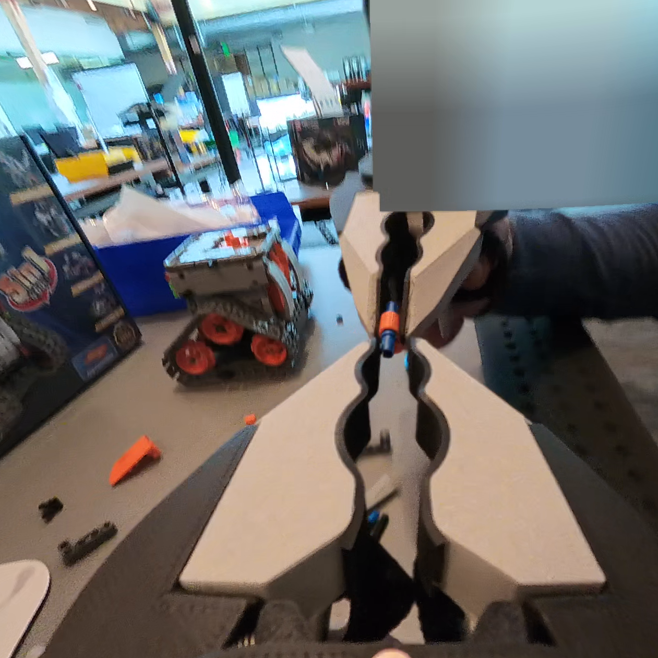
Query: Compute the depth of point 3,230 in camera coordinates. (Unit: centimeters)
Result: Roughly 44cm.
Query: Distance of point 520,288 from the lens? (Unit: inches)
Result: About 13in from the camera.
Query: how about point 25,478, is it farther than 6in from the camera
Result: yes
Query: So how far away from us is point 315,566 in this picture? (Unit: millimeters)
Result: It's 63mm away.
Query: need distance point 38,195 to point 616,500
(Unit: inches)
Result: It comes to 21in.
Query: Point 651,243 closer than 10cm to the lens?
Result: no
